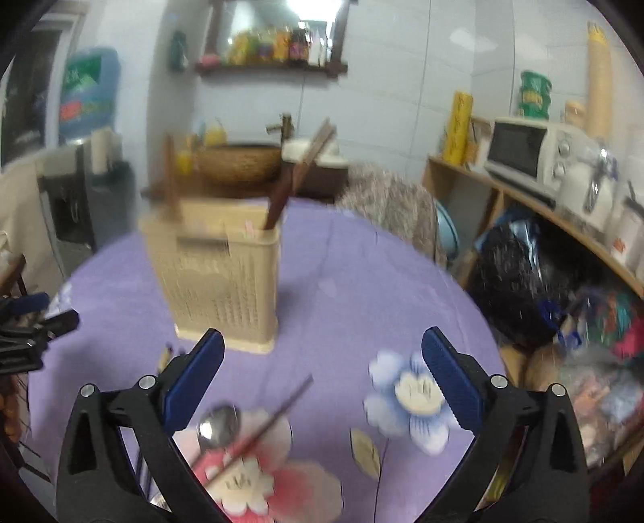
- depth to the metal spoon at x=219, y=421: 6.9 inches.
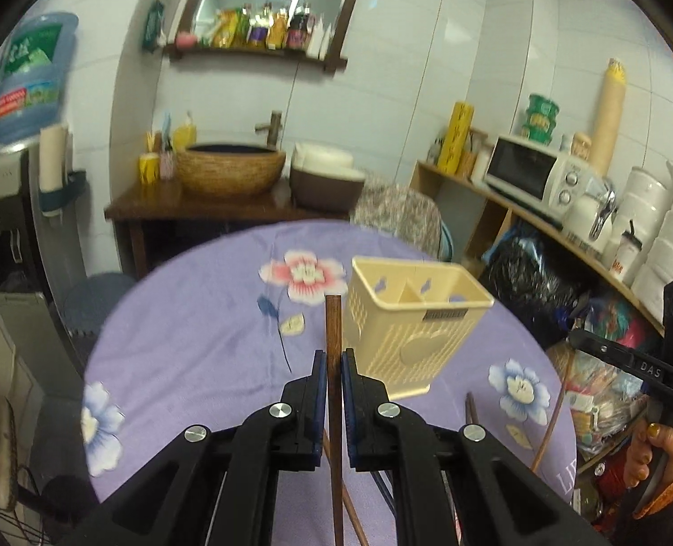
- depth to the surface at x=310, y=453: 2.4 inches.
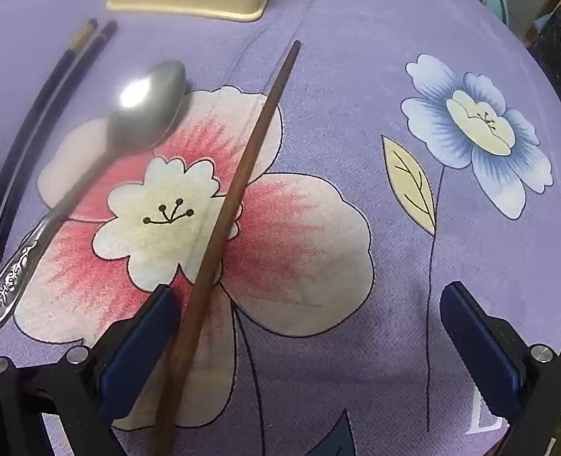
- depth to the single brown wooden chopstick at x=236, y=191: 5.7 inches.
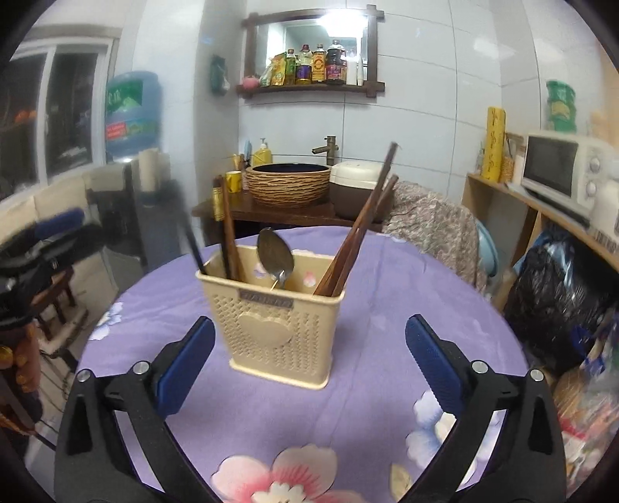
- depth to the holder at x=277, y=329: 8.6 inches.
